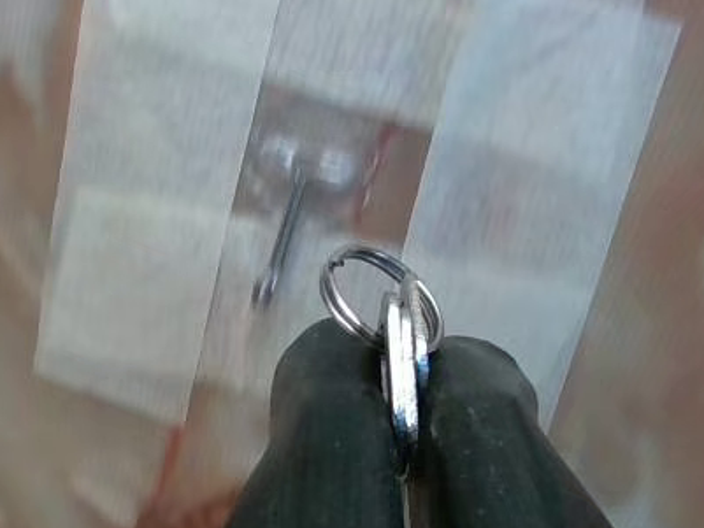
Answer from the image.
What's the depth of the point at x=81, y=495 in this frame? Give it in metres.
0.146
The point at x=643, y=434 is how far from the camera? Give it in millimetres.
128
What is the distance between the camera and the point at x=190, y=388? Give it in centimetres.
13.6
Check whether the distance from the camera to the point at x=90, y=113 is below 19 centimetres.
yes
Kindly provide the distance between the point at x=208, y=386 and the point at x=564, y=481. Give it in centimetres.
8.5
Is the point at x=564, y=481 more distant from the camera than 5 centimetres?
yes
